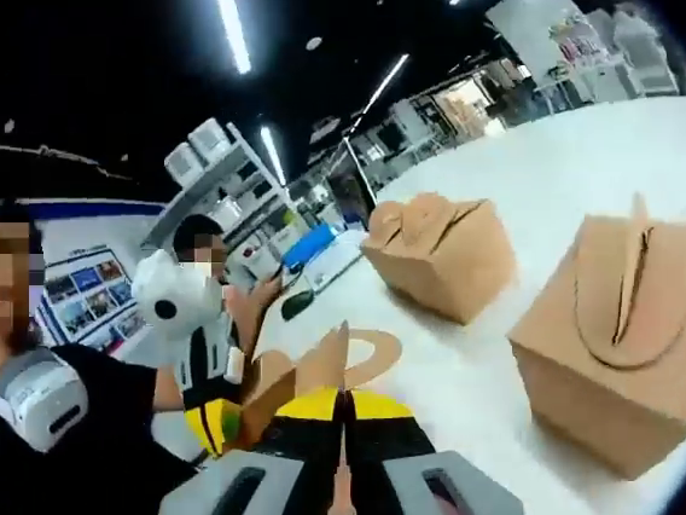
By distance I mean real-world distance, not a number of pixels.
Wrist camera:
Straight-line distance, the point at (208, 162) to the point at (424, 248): 8 feet.
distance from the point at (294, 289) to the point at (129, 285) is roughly 6 feet
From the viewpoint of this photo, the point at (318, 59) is 9 feet away.
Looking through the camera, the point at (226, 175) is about 8 feet away.
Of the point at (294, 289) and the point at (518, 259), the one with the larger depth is the point at (294, 289).
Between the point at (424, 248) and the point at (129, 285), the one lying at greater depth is the point at (129, 285).
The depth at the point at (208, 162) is 7 feet.
